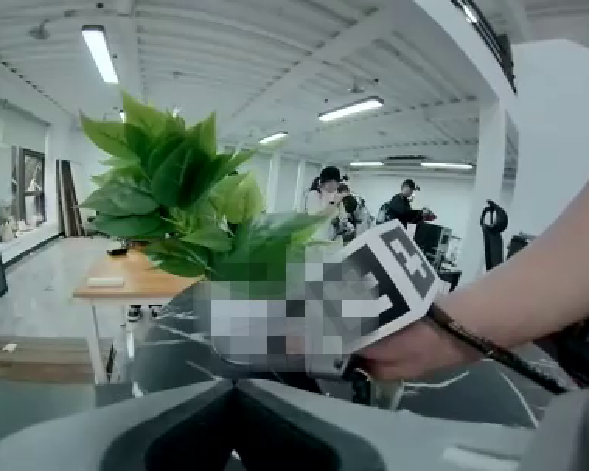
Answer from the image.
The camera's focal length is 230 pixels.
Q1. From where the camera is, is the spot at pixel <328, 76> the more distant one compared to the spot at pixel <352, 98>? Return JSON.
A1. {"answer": false}

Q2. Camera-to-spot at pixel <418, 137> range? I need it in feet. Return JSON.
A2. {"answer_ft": 15.3}

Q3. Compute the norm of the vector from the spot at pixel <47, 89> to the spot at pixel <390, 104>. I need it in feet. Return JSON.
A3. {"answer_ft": 18.0}

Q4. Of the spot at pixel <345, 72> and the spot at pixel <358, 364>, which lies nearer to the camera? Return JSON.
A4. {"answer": "spot at pixel <358, 364>"}

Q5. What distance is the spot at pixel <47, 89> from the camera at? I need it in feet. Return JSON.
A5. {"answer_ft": 7.3}

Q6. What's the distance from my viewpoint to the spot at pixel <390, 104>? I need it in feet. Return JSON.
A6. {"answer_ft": 11.6}

